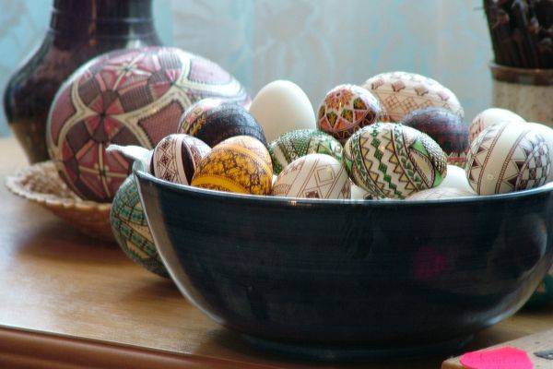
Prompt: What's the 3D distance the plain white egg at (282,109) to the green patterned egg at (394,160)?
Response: around 14.5 cm

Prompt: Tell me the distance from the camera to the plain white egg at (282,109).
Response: around 86.2 cm

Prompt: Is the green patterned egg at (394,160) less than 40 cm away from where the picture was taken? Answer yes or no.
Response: no

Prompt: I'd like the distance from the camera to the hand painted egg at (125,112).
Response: around 100.4 cm

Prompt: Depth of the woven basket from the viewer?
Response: around 100.8 cm

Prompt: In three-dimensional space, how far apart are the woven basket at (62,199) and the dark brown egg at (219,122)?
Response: around 23.2 cm

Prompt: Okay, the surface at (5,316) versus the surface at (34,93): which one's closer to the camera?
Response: the surface at (5,316)

